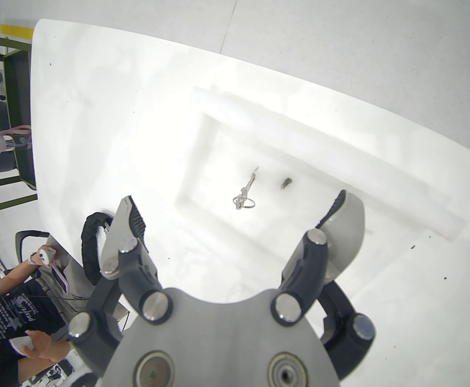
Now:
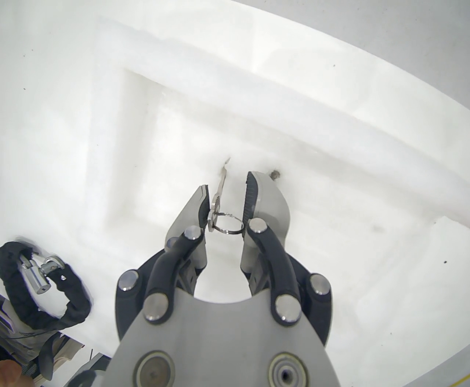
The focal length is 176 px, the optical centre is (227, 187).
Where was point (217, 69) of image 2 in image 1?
[255, 111]
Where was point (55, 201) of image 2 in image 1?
[141, 186]
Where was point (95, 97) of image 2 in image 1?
[180, 123]
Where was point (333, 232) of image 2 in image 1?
hidden
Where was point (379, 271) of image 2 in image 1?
[372, 270]
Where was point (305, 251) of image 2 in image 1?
hidden
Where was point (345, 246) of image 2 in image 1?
hidden
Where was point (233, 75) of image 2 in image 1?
[265, 116]
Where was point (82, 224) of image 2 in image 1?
[155, 203]
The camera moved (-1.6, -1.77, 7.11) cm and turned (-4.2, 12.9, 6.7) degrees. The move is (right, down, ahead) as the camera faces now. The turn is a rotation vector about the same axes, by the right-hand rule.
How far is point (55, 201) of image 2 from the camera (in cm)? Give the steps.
Same point in image 1: (141, 186)
Lens distortion: too large to triangulate
Depth: about 19.9 cm
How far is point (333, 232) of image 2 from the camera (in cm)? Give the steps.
Same point in image 1: hidden, so can't triangulate
Depth: about 14.3 cm
